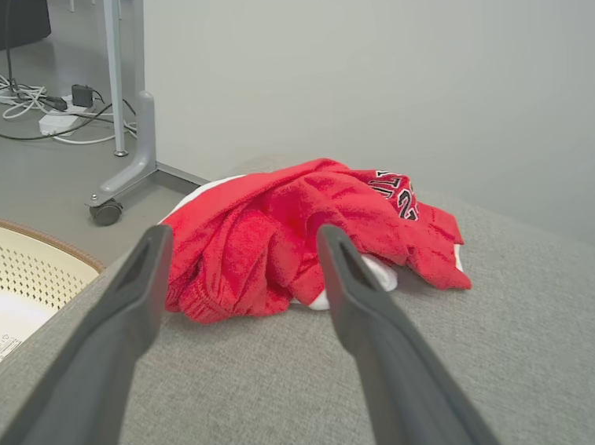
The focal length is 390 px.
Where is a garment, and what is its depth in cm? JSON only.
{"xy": [260, 250], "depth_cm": 21.9}
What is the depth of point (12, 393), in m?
0.19
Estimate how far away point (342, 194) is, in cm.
25.4
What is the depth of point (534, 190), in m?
0.62
